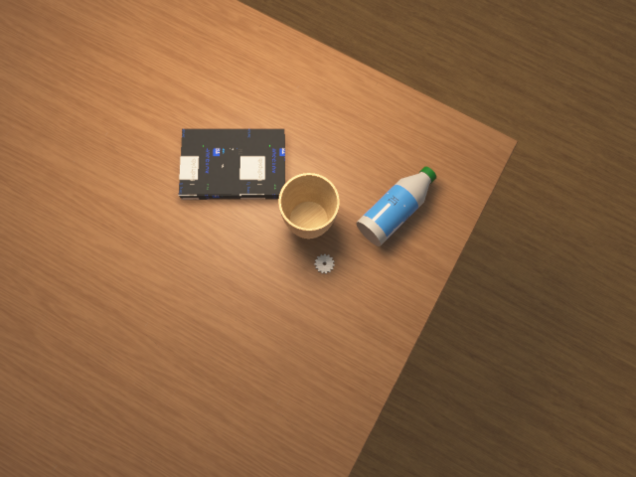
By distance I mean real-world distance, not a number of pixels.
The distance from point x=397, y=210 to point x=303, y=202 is 168 millimeters.
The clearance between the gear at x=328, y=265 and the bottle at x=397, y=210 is 69 millimeters.
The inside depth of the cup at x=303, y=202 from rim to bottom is 96 millimeters.
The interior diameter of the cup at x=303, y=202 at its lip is 91 millimeters.
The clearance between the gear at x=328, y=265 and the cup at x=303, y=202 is 31 millimeters.
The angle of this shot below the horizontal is 75 degrees.
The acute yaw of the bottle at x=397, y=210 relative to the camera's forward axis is 40 degrees.
